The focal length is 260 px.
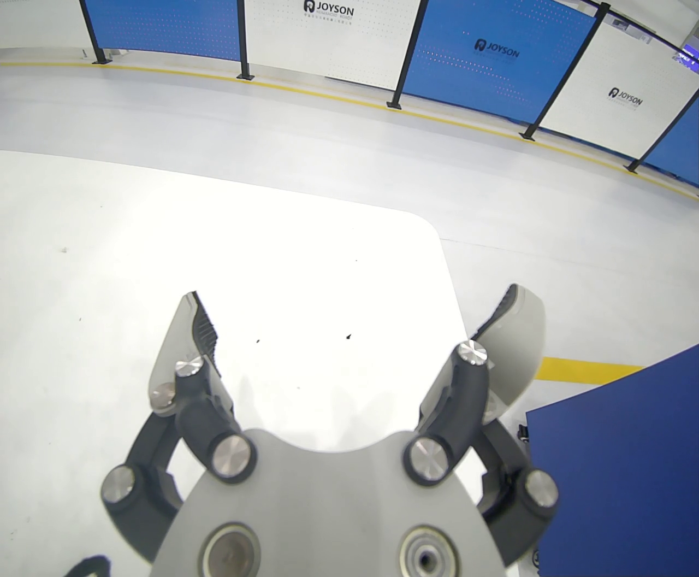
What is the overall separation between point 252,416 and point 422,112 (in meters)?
2.951

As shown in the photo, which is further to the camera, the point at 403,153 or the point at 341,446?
the point at 403,153

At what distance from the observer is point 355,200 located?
4.786 ft

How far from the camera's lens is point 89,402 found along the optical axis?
20.6 centimetres

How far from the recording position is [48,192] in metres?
0.343

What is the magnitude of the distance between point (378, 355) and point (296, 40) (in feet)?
9.139

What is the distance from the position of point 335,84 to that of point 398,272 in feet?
8.963

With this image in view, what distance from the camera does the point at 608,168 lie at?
2.502m

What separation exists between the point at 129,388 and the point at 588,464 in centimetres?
106.4

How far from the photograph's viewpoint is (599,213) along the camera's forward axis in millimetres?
1889

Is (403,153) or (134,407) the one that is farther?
(403,153)

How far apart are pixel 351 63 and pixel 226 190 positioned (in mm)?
2515

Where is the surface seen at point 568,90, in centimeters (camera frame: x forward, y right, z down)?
(213.9, 218.5, -174.1)

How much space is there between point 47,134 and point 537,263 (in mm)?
3018

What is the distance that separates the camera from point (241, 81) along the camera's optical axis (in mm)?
2268

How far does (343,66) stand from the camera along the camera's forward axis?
221.0cm

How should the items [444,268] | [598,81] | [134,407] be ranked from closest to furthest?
[134,407] → [444,268] → [598,81]

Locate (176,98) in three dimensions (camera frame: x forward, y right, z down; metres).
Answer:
(1.928, -1.193, -1.379)

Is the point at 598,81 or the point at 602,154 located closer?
the point at 598,81

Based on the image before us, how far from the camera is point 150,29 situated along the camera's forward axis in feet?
6.740

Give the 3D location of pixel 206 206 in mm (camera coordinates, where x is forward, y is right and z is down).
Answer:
(370, -181, -103)

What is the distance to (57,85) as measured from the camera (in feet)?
6.255

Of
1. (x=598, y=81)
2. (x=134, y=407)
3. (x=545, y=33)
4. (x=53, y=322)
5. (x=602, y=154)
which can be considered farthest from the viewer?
(x=602, y=154)
